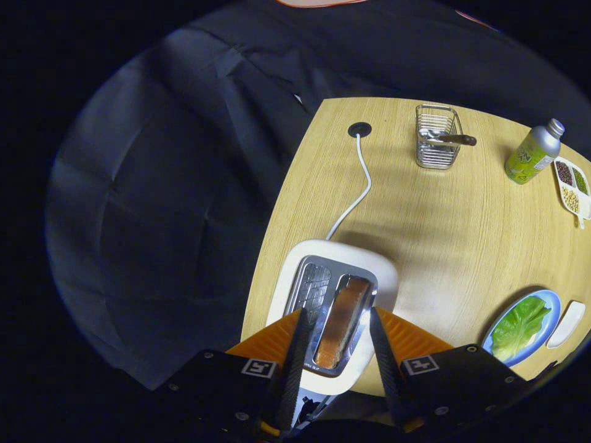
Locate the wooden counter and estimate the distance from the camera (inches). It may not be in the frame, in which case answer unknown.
(x=449, y=234), 11 in
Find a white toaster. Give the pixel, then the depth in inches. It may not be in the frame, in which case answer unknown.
(x=338, y=289), 7 in
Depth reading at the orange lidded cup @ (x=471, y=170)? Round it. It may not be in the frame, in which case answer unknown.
unknown
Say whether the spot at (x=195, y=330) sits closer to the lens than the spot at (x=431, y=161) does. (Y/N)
N
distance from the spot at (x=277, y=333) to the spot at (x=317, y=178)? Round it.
15 in
